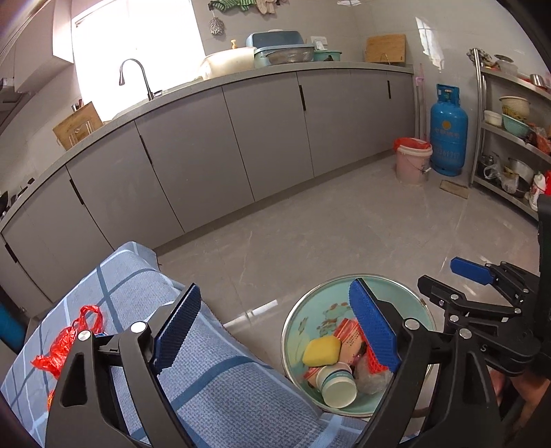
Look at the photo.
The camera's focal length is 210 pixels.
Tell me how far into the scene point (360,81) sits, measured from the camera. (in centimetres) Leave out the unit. 105.8
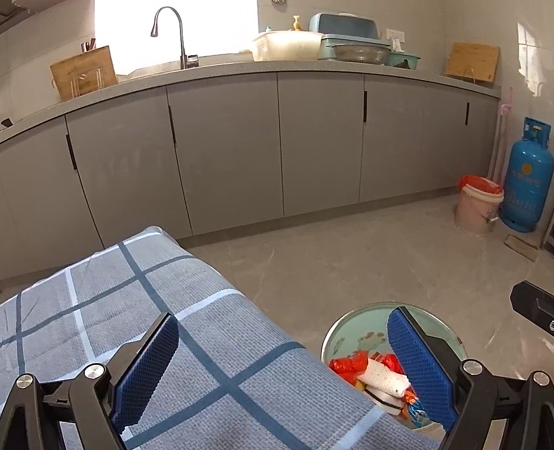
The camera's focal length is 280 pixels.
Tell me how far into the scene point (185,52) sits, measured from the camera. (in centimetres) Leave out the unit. 118.2
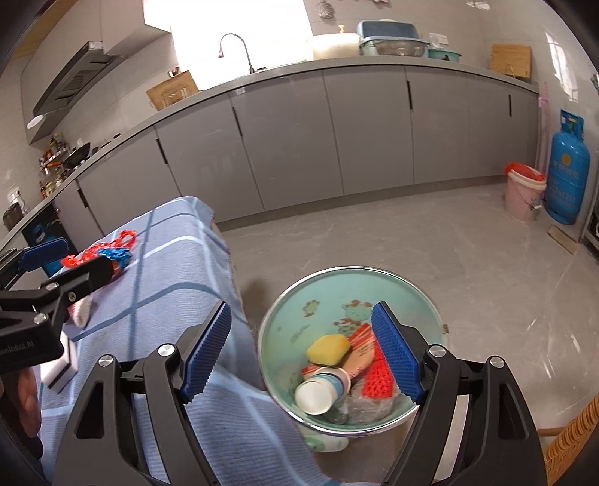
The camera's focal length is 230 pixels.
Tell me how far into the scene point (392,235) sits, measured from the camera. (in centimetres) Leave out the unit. 96.9
